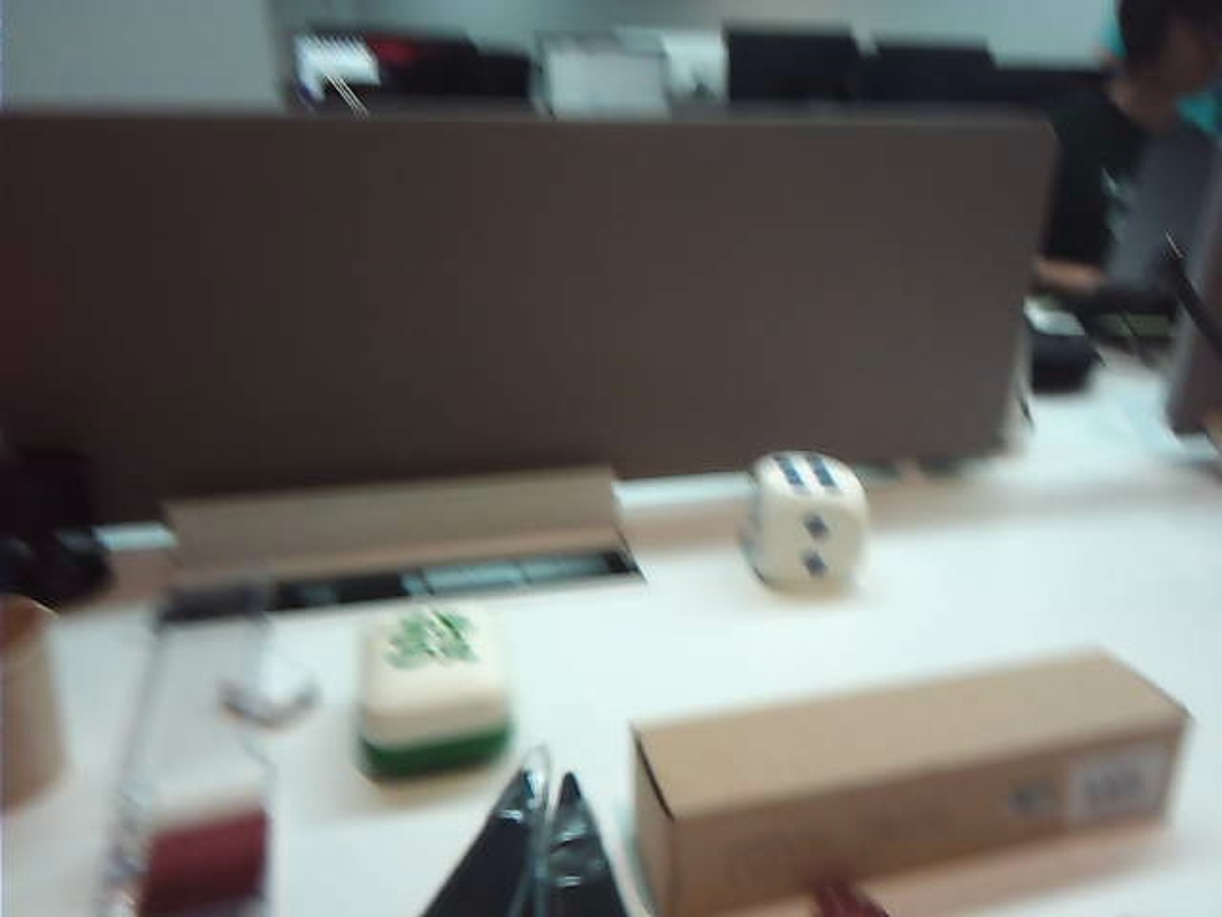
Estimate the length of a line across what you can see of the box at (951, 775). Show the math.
Real size ≈ 29.1 cm
Endpoints: (638, 826), (1181, 739)
Size in the image = √((1181 − 638)² + (826 − 739)²) = 550 px
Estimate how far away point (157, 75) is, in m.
2.357
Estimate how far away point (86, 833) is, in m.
0.455
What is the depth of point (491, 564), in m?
0.724
